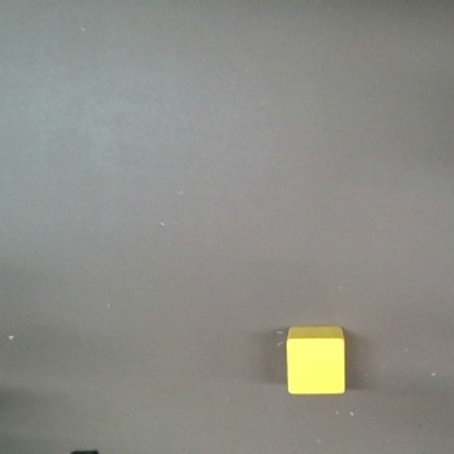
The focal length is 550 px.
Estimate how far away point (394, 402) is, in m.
0.523
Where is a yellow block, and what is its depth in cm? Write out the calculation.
Position in the image: (315, 349)
Edges: (287, 360), (345, 360)
Span in pixels = 345 - 287 = 58 px
Actual span ≈ 5.0 cm
Distance = focal length * actual span / span in pixels = 550 * 5.0 / 58 = 47.4 cm
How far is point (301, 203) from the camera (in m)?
0.502
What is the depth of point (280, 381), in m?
0.526
